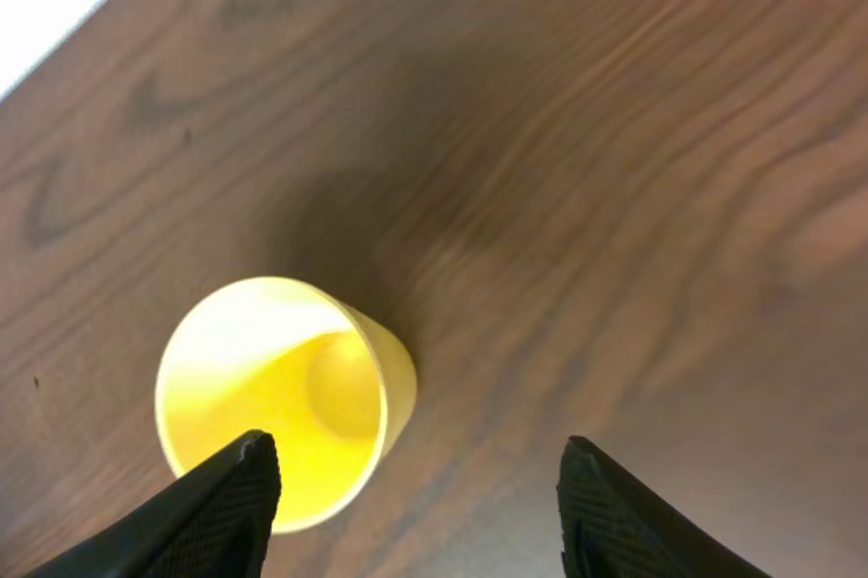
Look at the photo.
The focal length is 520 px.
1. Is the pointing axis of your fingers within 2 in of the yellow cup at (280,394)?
nope
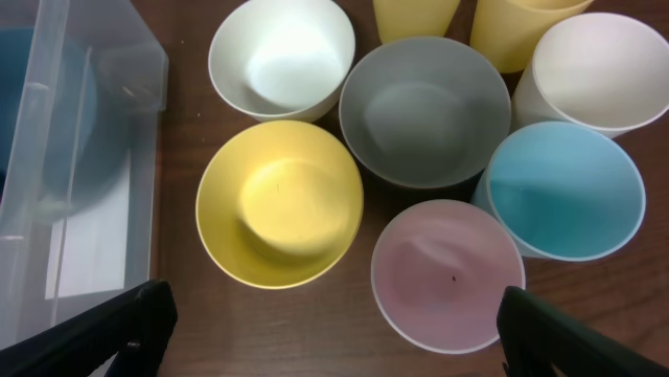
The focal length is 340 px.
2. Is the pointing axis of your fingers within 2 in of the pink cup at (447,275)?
nope
